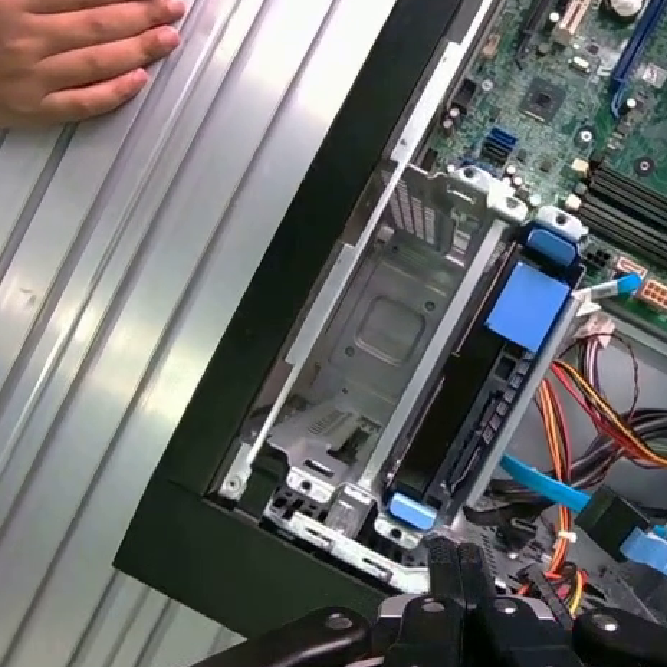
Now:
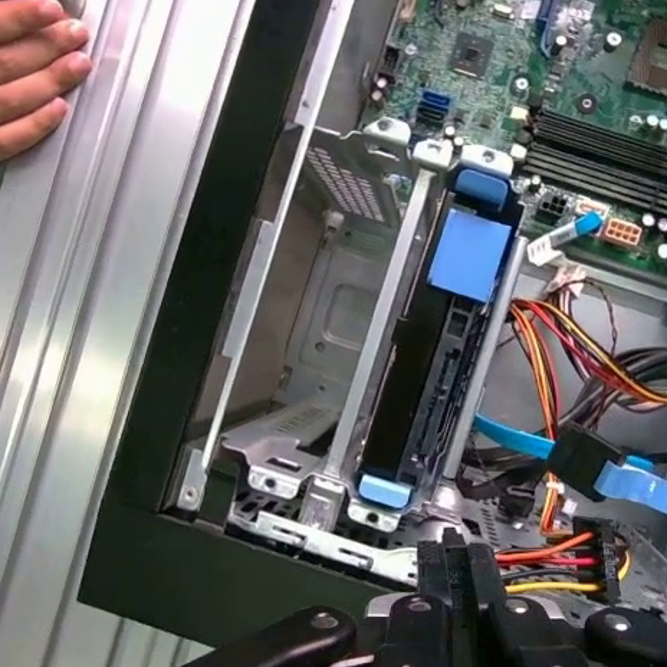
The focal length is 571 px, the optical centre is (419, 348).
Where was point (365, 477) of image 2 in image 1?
[397, 496]
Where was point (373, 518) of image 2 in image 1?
[396, 533]
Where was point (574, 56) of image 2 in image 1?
[639, 119]
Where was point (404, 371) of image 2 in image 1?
[448, 403]
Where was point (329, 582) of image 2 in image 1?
[346, 584]
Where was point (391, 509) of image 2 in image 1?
[415, 529]
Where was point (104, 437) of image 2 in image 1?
[128, 398]
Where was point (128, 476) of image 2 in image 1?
[180, 459]
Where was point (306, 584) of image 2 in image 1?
[328, 586]
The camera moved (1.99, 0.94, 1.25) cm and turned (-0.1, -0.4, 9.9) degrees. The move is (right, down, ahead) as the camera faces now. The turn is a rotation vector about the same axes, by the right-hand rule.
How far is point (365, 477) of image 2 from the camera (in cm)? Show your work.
In image 1: (397, 496)
Lens distortion: small
Corrected for the turn = (397, 496) rotated by (0.1, 0.4, -9.9) degrees = (427, 496)
Shift in x = 427 - 365 = 62 px
Pixels from centre = 427 - 419 = 8 px
Depth = (focal length * move right - pixels from centre * move ahead) / shift = (571 * 1.99 - 8 * 1.25) / 62 = (1136.29 - 10) / 62 = 1126.29 / 62 = 18.2 cm
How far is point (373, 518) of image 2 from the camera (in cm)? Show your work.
In image 1: (396, 533)
Lens distortion: small
Corrected for the turn = (396, 533) rotated by (0.1, 0.4, -9.9) degrees = (432, 533)
Shift in x = 432 - 373 = 59 px
Pixels from centre = 432 - 419 = 13 px
Depth = (focal length * move right - pixels from centre * move ahead) / shift = (571 * 1.99 - 13 * 1.25) / 59 = (1136.29 - 16.25) / 59 = 1120.04 / 59 = 19.0 cm
